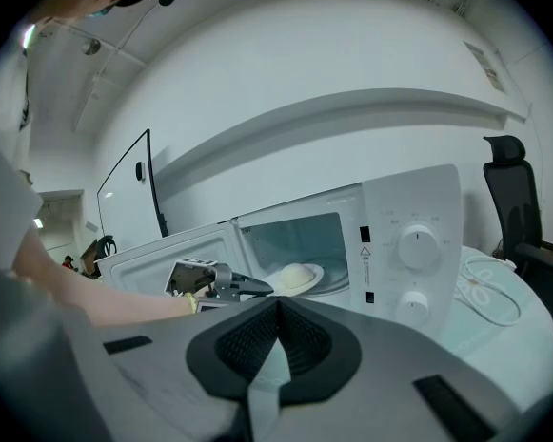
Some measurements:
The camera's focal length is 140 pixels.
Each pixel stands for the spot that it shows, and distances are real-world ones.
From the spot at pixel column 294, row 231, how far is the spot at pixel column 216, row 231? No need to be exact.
About 31cm
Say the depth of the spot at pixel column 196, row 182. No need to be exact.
About 92cm
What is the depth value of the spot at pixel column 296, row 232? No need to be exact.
About 57cm
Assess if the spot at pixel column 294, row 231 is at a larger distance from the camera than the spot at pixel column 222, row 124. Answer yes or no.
No
